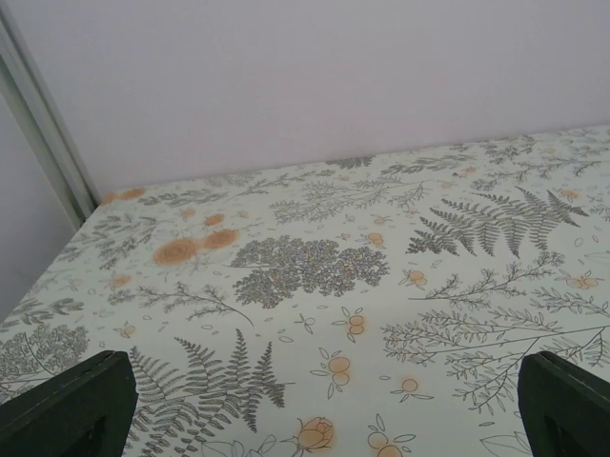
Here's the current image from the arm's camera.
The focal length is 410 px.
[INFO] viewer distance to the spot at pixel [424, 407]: 21.5 centimeters
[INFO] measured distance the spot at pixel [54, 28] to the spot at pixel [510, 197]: 47.3 centimeters
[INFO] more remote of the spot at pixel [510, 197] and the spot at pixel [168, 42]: the spot at pixel [168, 42]
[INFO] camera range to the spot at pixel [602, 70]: 44.0 centimeters
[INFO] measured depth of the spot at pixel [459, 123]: 47.3 centimeters
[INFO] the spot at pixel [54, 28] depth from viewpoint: 41.7 centimeters
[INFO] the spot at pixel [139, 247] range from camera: 39.1 centimeters
